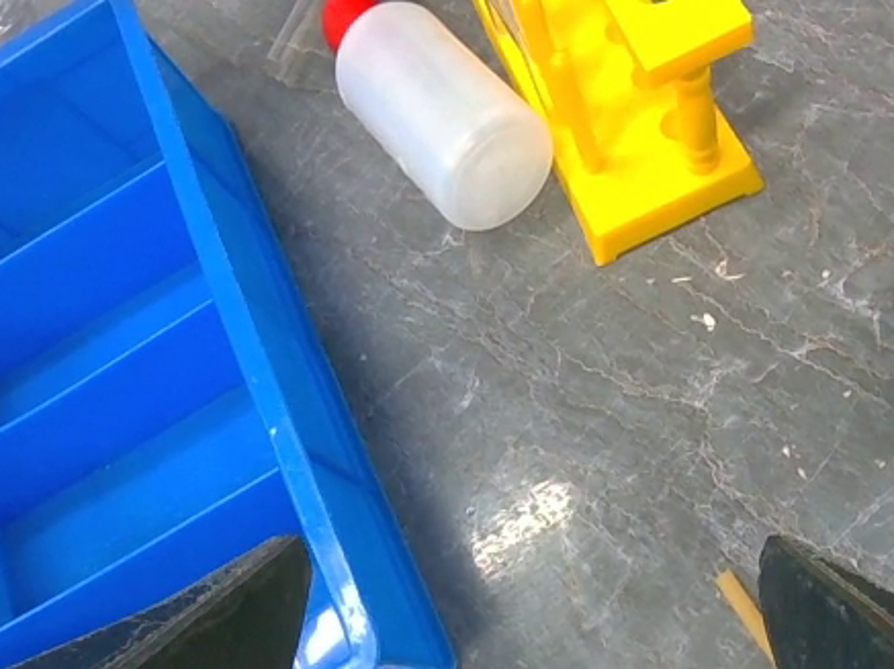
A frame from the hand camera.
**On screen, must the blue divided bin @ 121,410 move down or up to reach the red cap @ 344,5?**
Up

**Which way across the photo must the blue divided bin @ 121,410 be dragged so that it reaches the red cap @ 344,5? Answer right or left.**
Right

